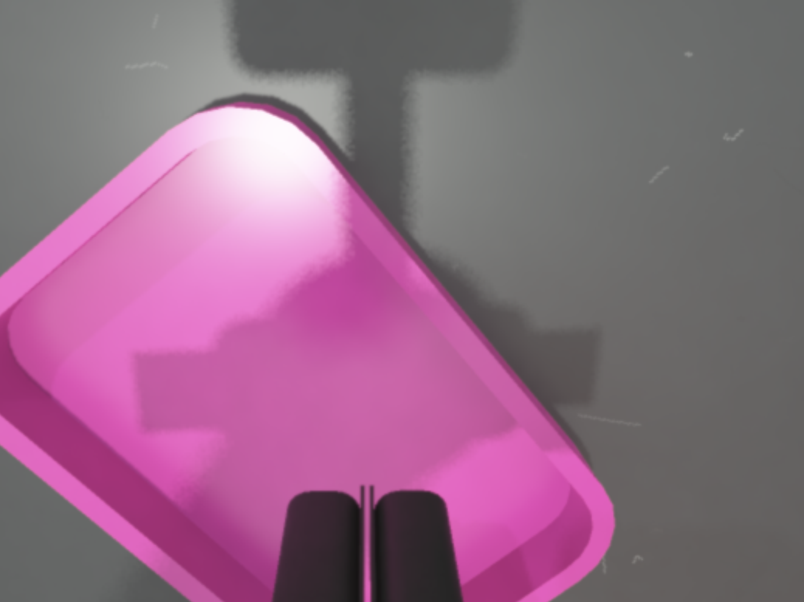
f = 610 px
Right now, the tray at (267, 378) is 4.4 cm from the gripper tips.
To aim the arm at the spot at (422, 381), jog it 1.4 cm to the right and 0.3 cm up.
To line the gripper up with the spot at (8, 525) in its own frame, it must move 3.6 cm down.
